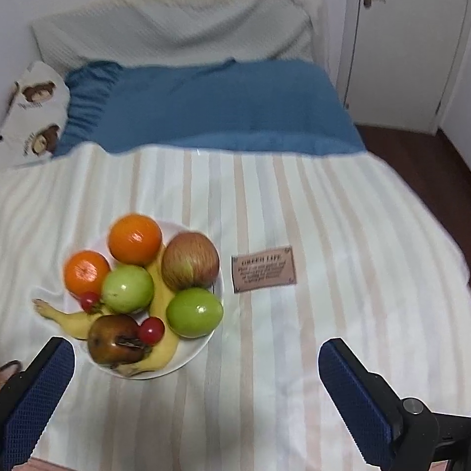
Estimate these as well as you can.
(1) If the green apple at (x=196, y=311) tows the dark bruised fruit at (x=113, y=343) behind it, which way is the pair heading in the image, left or right?
Solution: right
(2) If a person has spotted the green apple at (x=196, y=311), is looking leftward in the picture the right advice for finding the dark bruised fruit at (x=113, y=343)?
Solution: yes
